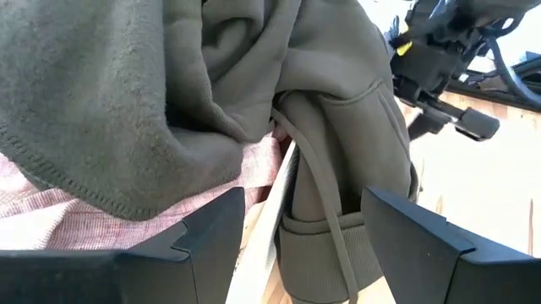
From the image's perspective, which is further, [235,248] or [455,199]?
[455,199]

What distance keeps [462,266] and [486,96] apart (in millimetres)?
723

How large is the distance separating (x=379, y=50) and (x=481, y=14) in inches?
5.04

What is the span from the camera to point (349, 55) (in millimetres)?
196

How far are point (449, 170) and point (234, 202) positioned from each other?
1.584 feet

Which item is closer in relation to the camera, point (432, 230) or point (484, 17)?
point (432, 230)

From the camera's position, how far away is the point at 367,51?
0.197 m

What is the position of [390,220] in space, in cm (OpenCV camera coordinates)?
(3.5, 2.0, 8.2)

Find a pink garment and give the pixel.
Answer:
[95,229]

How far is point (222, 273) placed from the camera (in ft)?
0.263

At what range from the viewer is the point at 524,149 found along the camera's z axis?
48.5 centimetres

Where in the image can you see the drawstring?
(334, 214)

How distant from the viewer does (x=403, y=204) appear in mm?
85

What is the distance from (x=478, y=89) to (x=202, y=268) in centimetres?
76.7

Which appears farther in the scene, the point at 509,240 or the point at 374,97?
the point at 509,240

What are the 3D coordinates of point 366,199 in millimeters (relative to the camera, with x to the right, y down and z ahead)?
(34, 17, 101)

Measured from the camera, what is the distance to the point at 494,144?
497 millimetres

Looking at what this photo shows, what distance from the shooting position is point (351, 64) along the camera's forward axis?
7.63 inches

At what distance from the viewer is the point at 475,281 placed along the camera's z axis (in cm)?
5.1
